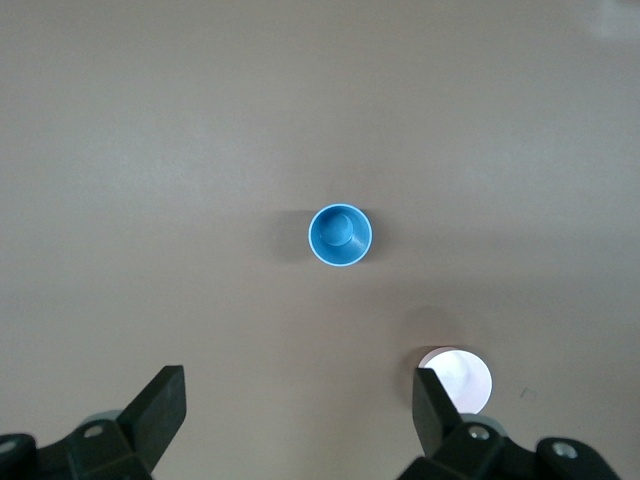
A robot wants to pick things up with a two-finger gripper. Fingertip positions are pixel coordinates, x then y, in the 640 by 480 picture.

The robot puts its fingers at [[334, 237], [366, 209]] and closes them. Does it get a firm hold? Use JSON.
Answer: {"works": true}

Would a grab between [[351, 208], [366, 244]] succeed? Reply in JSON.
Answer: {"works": false, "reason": "too_narrow"}

